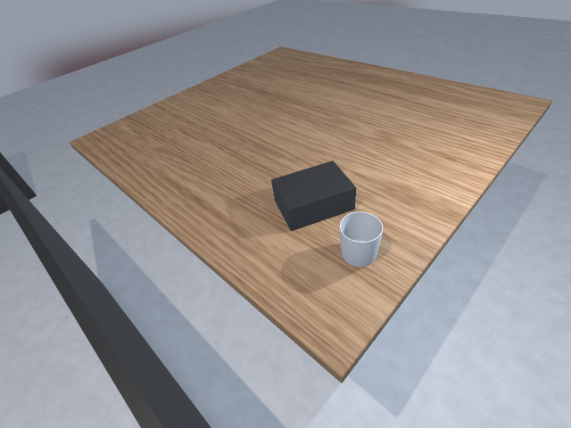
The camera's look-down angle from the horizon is 44 degrees.
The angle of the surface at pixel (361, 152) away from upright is 90 degrees.
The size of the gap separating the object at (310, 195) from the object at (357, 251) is 8 centimeters.
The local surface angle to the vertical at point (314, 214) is 0 degrees.
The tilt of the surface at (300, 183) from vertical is 90 degrees.
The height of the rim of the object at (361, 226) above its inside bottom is 8 centimeters.
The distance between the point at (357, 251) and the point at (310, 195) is 18 centimeters.
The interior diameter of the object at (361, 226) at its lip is 8 centimeters.
